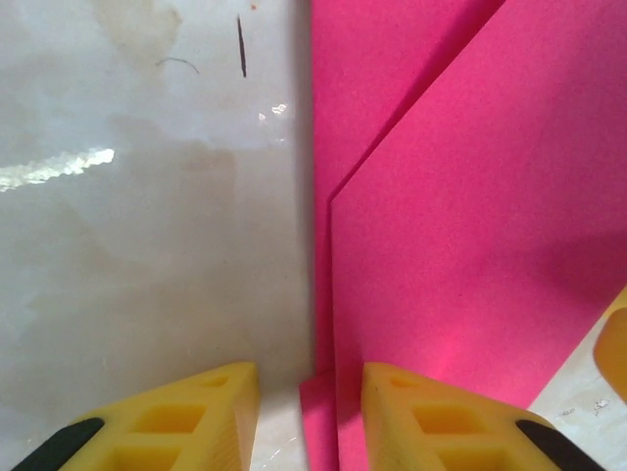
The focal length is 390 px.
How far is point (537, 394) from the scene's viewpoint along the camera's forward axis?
0.12 meters

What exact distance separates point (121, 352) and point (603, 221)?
130 millimetres

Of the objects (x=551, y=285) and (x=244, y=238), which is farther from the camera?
(x=551, y=285)

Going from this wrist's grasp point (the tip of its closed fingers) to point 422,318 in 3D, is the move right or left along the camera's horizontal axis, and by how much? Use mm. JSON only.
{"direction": "right", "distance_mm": 28}

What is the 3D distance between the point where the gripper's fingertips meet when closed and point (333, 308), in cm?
1.9

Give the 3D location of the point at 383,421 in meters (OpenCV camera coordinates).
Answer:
(0.014, 0.034, 0.070)

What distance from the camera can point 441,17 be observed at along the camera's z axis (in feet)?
0.26

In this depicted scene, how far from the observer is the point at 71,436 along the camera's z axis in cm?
5.8

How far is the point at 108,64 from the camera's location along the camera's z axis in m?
0.07

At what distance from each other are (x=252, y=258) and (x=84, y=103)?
0.04m

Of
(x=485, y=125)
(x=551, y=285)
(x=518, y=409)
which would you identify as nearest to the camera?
(x=518, y=409)

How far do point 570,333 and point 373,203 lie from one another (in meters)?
0.08

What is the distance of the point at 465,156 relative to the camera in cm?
8.8

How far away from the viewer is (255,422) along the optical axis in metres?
0.09

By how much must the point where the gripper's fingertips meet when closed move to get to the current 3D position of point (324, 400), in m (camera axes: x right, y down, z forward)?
(0.004, 0.007, 0.004)

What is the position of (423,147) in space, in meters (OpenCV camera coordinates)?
(0.026, -0.020, 0.084)

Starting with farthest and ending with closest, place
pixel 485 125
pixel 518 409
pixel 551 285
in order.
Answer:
pixel 551 285 → pixel 485 125 → pixel 518 409

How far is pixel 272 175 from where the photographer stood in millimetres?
81

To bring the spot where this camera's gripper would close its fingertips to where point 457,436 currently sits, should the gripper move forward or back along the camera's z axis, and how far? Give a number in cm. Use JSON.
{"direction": "back", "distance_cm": 3.5}

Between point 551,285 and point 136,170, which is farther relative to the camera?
point 551,285

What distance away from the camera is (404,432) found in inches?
2.37

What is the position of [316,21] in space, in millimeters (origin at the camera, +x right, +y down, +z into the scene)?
(2, -42, 73)

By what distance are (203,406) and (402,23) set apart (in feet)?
0.27

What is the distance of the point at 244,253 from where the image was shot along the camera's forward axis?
0.08 metres

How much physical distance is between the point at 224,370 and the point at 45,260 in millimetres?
42

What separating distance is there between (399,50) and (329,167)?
0.089ft

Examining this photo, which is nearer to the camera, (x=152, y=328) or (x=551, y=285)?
(x=152, y=328)
